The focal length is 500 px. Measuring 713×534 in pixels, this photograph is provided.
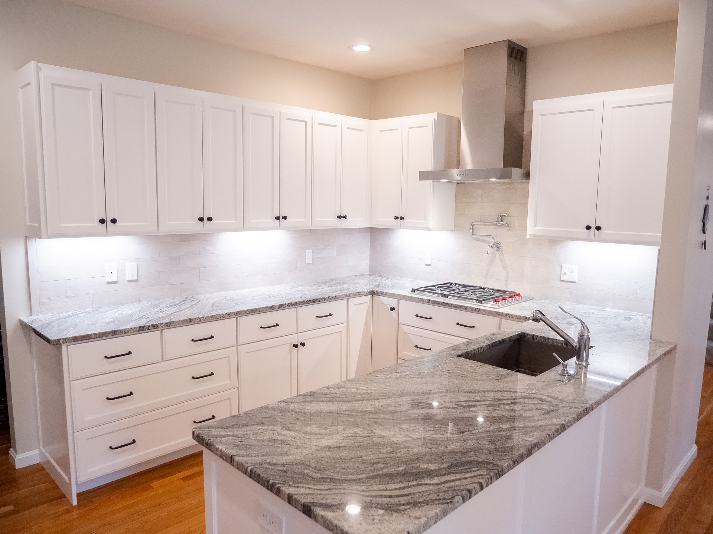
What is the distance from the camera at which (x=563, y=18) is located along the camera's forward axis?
3.04 meters

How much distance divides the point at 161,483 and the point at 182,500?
9.2 inches

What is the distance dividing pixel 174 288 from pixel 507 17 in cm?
277

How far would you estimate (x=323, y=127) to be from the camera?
388 centimetres

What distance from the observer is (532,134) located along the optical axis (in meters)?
3.29

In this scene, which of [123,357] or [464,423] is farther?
[123,357]

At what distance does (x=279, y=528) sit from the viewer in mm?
1271

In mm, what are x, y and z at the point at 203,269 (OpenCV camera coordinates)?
(-1104, 17, 3629)

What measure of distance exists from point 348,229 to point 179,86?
186cm

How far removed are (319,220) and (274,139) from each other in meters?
0.72

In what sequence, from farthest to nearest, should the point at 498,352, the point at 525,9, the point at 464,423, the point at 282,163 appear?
the point at 282,163 → the point at 525,9 → the point at 498,352 → the point at 464,423

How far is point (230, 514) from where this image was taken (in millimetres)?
1448

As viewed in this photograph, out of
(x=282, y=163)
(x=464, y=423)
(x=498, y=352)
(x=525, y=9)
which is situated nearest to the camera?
(x=464, y=423)

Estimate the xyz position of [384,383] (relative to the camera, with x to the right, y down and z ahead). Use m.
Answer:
(0.10, 0.44, 1.89)

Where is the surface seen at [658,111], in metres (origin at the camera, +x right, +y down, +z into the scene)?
(1.68, -0.86, 2.79)

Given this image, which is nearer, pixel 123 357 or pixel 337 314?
pixel 123 357

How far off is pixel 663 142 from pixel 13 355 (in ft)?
12.7

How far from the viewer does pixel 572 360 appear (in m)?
2.14

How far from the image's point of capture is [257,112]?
346 centimetres

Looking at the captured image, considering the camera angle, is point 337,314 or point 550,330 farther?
point 337,314

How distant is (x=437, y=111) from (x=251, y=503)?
3.61 meters

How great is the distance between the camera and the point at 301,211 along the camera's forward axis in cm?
381

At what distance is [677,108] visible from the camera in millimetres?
2438
